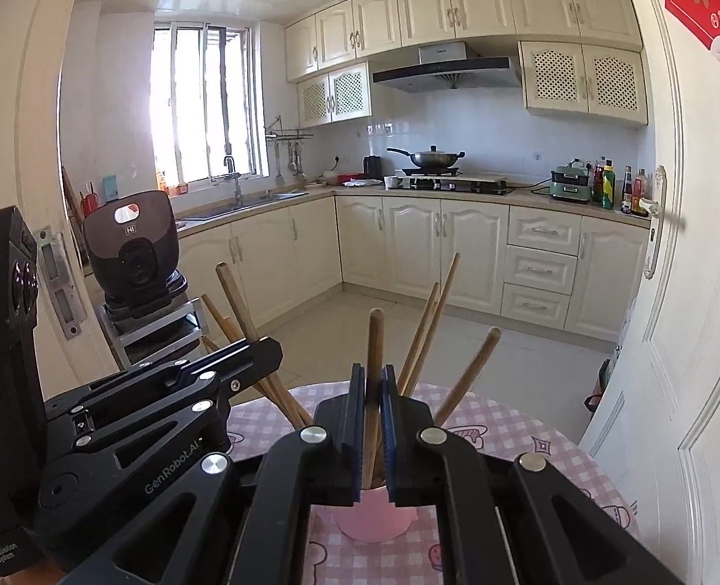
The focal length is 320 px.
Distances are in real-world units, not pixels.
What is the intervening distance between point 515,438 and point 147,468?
0.365 m

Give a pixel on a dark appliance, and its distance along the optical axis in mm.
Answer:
(130,247), 659 mm

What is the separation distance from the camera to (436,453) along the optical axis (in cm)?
7.1

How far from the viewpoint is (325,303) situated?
7.503 feet

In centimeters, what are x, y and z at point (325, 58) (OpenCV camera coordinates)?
(-27.0, -176.4, 192.4)

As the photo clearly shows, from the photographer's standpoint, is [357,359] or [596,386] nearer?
[596,386]

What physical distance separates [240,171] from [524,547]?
101.10 inches

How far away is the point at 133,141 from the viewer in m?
1.405

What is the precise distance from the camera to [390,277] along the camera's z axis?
216.7cm

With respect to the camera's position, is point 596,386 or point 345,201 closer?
point 596,386

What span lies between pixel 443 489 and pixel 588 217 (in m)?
1.676

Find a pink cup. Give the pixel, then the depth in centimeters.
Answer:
(374, 523), 20.4 centimeters

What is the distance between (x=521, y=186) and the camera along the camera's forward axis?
1.860m

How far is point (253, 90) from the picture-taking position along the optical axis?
2.059m

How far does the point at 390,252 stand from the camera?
207.4 centimetres

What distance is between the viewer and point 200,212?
194.8 cm

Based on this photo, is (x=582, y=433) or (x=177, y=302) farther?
(x=582, y=433)

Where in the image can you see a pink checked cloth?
(515, 444)

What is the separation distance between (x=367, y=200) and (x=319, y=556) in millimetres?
2000

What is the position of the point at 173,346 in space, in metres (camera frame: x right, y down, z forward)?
(-0.551, 0.158, 0.819)
